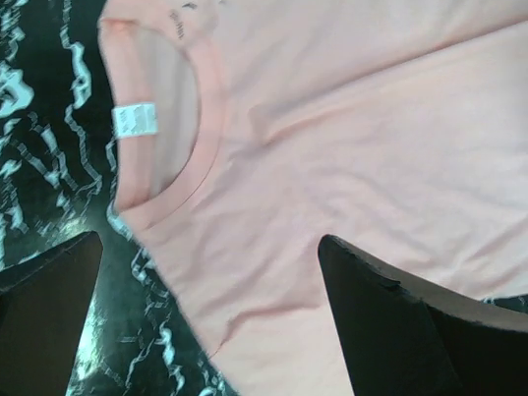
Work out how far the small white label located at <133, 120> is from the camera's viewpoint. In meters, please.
roughly 0.316 m
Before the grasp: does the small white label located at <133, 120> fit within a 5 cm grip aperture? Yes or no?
yes
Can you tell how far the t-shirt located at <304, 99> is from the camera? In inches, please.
roughly 13.4 in
